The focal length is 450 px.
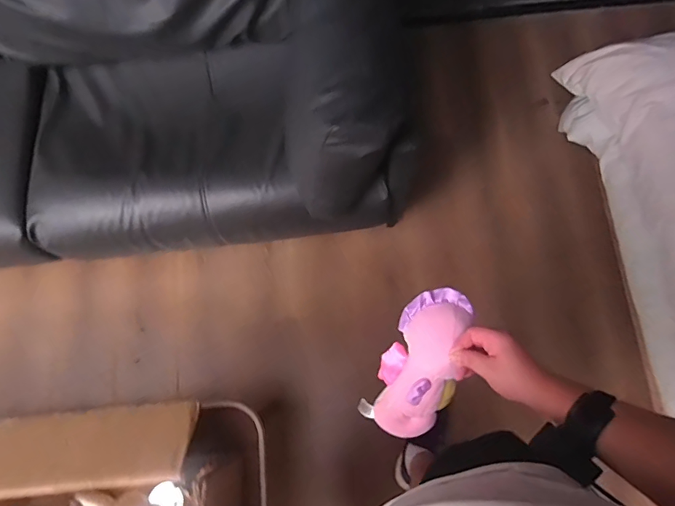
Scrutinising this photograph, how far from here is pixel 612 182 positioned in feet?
4.264

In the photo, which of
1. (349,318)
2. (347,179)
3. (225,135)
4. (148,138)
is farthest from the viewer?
(349,318)

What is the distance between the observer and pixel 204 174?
1.185 meters

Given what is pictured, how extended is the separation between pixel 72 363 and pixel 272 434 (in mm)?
670

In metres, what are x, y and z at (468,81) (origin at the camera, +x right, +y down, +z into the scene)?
(0.439, -0.578, 1.516)

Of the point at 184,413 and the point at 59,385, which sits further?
the point at 59,385

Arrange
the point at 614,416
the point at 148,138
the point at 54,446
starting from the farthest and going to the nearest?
the point at 148,138
the point at 54,446
the point at 614,416

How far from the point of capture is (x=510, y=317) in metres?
1.348

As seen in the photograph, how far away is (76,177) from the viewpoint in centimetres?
120.8

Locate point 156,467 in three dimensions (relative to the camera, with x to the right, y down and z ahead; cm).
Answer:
(-27.7, 32.8, 69.3)

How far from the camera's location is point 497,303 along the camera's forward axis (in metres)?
1.368

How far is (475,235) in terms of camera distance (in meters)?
1.450

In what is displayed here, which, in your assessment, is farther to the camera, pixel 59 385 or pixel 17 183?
pixel 59 385

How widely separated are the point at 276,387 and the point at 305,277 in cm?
36.8

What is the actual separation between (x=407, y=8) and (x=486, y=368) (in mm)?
1652

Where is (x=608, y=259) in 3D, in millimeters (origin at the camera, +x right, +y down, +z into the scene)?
(937, 22, 1547)

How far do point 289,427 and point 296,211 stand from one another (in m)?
0.728

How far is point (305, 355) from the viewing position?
1.491 metres

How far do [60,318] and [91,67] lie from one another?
0.783m

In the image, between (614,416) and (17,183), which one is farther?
(17,183)

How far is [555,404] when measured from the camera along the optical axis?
516 mm

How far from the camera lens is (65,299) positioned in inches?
57.44

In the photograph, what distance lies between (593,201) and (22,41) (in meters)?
1.825
